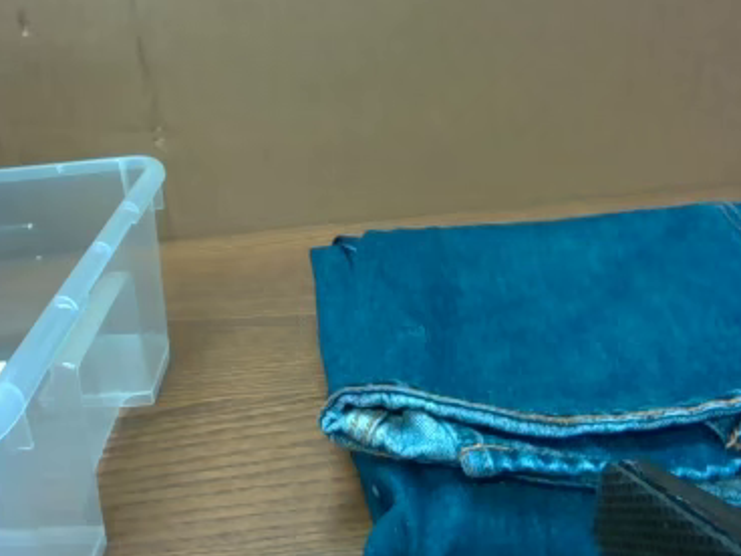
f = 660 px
Query: How far sideways must you move the gripper to be aligned with the jeans @ (665, 335)? Measure in mm. Just the number. Positive means right.
Result: +192
Query: Given the gripper's current pointing direction, how far ahead of the fingertips is the jeans @ (665, 335)? Measure in mm. Just the number.
Result: 216
